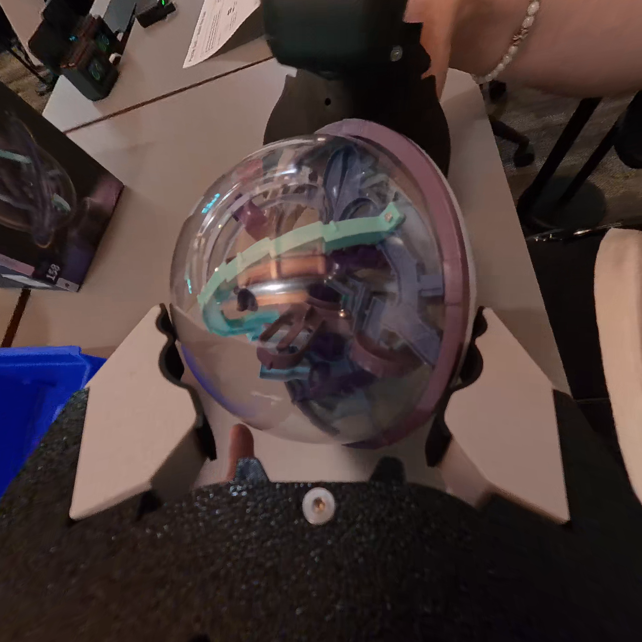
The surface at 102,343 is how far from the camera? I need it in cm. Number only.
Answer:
30.3
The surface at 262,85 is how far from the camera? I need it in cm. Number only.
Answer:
37.5
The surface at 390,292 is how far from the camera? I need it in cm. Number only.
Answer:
9.7
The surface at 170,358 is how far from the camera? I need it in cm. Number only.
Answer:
9.3
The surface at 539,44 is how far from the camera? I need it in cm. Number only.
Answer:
19.1
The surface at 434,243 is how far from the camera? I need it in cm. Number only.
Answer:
9.7
